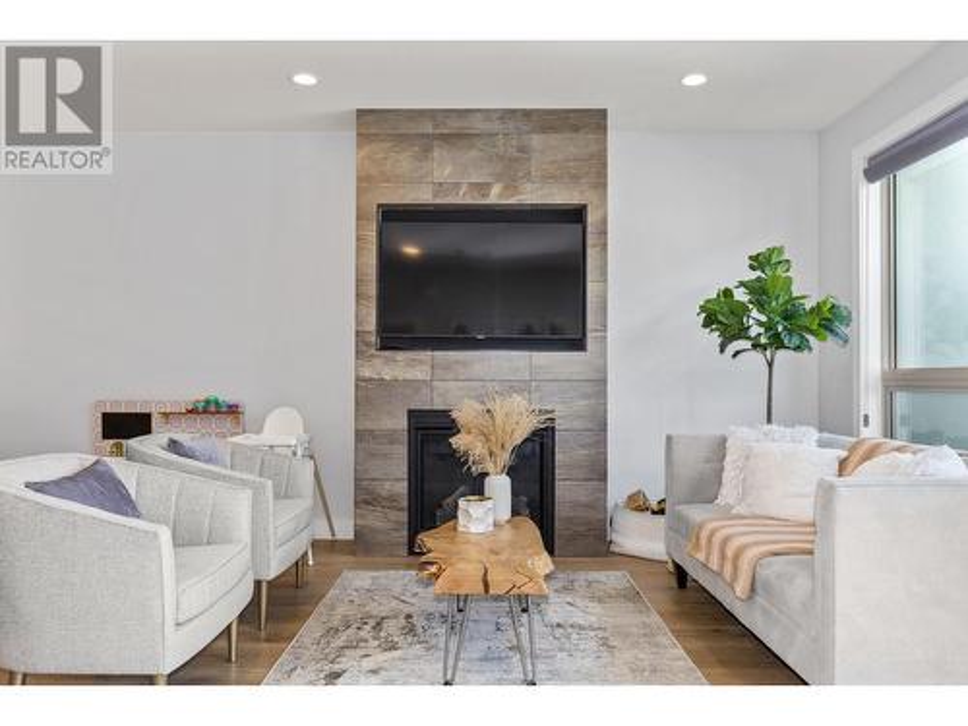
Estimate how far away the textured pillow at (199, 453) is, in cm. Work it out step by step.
Edge pixels: (166, 446), (224, 455)
Real size ≈ 27.8 cm
Apparent size = √((224 − 166)² + (455 − 446)²) = 59 px
Focal length ≈ 710 px
Distance = focal length × real size / apparent size = 710 × 27.8 / 59 = 334.5 cm
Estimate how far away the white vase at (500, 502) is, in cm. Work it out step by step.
Edge pixels: (497, 474), (498, 524)
Real size ≈ 21.6 cm
Apparent size = √((498 − 497)² + (524 − 474)²) = 50 px
Distance = focal length × real size / apparent size = 710 × 21.6 / 50 = 306.7 cm
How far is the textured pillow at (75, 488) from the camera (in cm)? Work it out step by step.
Edge pixels: (26, 483), (140, 515)
Real size ≈ 39.8 cm
Apparent size = √((140 − 26)² + (515 − 483)²) = 118 px
Distance = focal length × real size / apparent size = 710 × 39.8 / 118 = 239.5 cm
